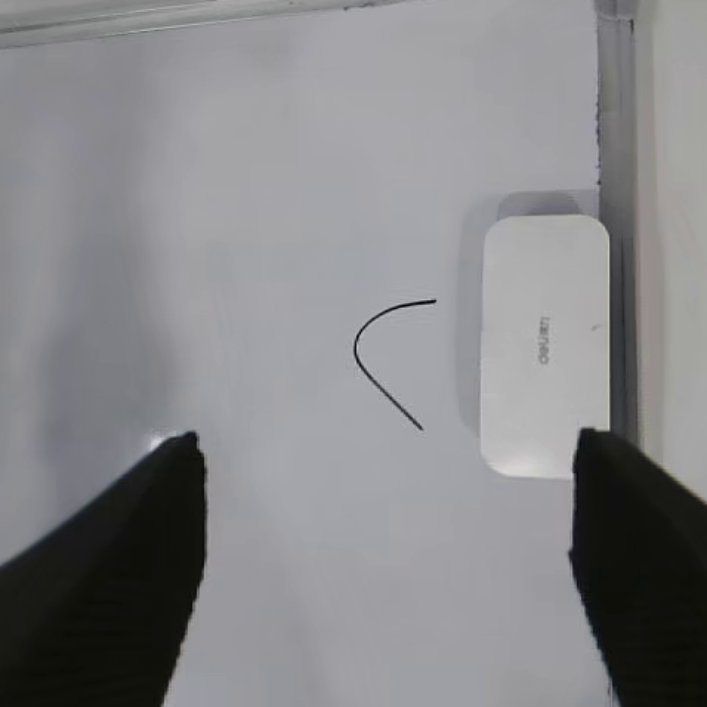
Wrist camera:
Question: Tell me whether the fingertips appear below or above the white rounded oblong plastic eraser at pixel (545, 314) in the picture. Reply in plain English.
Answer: In the picture, the fingertips are below the white rounded oblong plastic eraser at pixel (545, 314).

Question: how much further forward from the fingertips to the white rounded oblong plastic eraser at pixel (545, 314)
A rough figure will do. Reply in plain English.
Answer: 225mm ahead.

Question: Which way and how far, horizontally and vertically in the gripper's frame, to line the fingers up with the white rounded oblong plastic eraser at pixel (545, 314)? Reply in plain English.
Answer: Go 82mm to the right and 68mm down.

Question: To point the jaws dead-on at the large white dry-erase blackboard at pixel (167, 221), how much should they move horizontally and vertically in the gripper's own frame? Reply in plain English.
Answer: Go 128mm to the left and 52mm down.

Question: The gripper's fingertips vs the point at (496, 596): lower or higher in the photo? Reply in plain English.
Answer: The gripper's fingertips are higher in the photo.

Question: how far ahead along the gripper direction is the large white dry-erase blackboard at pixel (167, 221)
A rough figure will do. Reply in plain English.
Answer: Approximately 339mm.

